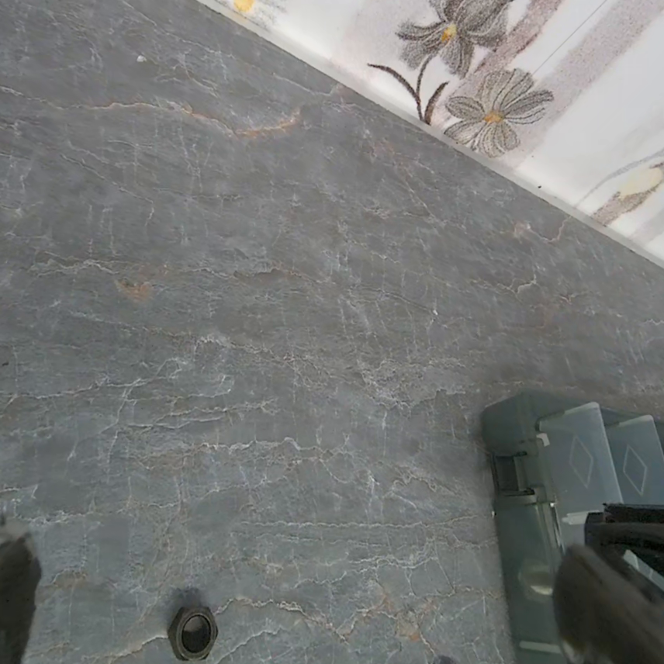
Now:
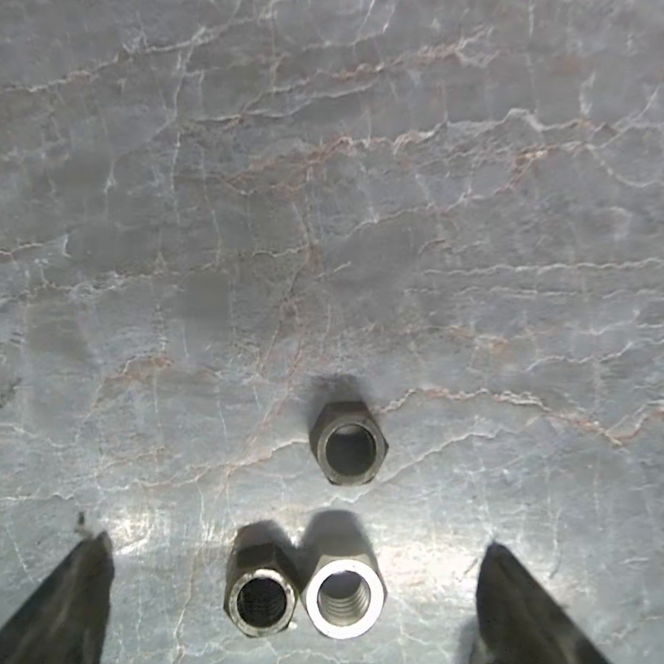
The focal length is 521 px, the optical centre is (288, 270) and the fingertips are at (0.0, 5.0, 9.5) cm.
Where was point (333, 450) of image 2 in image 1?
[185, 634]
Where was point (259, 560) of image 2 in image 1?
out of view
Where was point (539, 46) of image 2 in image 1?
[297, 409]
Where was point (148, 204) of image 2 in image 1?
[92, 470]
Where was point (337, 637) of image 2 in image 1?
out of view
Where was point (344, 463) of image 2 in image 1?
[192, 642]
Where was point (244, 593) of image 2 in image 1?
out of view
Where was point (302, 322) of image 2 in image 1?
[171, 550]
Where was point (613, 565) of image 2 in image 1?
out of view
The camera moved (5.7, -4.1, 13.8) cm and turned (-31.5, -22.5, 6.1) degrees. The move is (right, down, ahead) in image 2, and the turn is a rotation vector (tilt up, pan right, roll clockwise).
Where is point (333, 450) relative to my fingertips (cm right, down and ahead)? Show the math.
In image 1: (185, 634)
Lens distortion: small, but non-square pixels can throw off triangulation
Depth by eye ≈ 15.4 cm
Right of the camera ≈ 1.3 cm
Down from the camera ≈ 5.0 cm
Offset = (right, down, depth) − fingertips = (1.3, 5.0, 15.4) − (0.0, 5.0, 9.5) = (1.3, 0.0, 5.9) cm
Would the fingertips close on that exact spot? no
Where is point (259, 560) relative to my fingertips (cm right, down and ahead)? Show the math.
In image 1: out of view, so can't triangulate
Depth by eye ≈ 15.6 cm
Right of the camera ≈ -0.9 cm
Down from the camera ≈ 8.1 cm
Offset = (right, down, depth) − fingertips = (-0.9, 8.1, 15.6) − (0.0, 5.0, 9.5) = (-0.9, 3.1, 6.1) cm
Would the fingertips close on that exact spot? no
